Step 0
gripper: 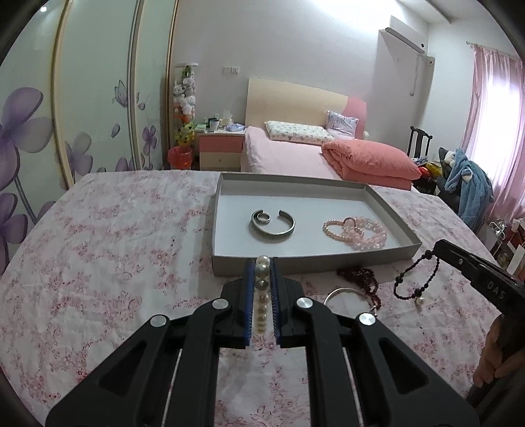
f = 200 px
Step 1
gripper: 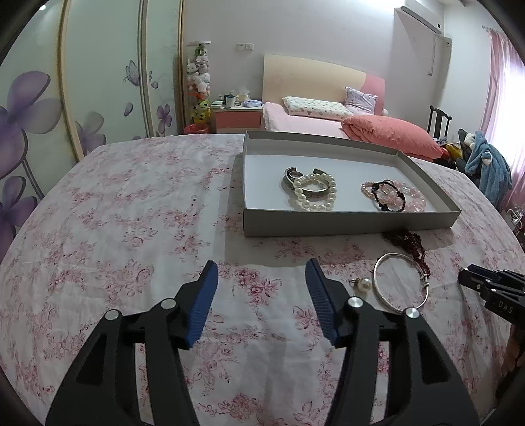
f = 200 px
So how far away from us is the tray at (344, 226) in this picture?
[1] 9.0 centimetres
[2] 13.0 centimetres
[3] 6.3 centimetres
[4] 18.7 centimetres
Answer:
[4]
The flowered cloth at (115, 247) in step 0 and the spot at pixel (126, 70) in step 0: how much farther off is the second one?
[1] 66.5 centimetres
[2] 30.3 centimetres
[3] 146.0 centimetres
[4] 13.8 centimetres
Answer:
[1]
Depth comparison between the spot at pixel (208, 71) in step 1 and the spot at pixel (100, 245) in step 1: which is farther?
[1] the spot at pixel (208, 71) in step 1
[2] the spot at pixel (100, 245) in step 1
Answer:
[1]
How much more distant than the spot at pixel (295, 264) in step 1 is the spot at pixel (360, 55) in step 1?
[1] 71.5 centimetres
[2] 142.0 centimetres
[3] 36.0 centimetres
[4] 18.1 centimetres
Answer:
[2]
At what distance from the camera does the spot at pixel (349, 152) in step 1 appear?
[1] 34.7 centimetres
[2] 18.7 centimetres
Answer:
[1]
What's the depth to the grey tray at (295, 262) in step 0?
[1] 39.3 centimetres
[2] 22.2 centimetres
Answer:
[2]
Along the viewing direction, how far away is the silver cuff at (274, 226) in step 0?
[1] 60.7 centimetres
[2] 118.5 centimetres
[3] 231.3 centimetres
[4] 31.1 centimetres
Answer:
[4]
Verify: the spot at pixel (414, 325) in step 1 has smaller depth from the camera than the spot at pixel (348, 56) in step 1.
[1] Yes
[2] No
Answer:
[1]
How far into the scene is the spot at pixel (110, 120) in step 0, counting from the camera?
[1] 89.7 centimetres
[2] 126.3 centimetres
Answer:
[1]
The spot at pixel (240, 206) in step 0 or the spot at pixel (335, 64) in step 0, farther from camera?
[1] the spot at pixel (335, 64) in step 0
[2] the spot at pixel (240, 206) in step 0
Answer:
[1]
